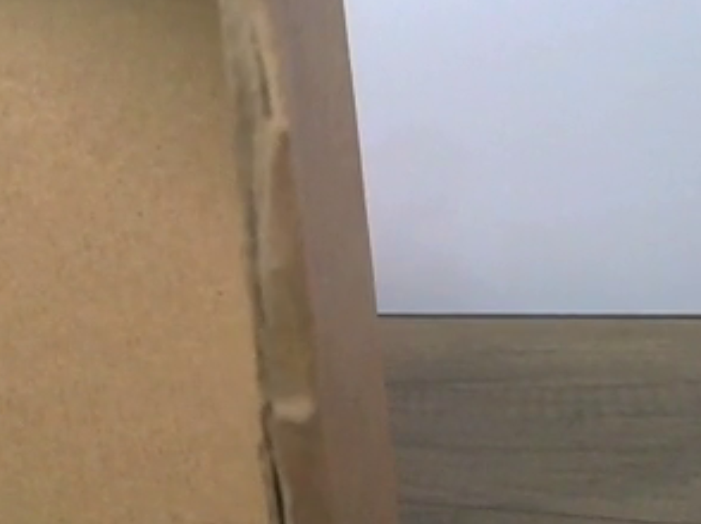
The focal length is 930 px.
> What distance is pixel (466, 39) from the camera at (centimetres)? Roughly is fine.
52 centimetres
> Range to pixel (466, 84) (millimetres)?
535 millimetres
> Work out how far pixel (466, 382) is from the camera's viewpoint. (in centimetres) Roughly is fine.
49 centimetres
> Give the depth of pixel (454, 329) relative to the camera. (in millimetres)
539 millimetres
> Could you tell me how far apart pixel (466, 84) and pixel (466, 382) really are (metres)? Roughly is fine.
0.17 metres
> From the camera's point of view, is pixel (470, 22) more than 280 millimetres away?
yep
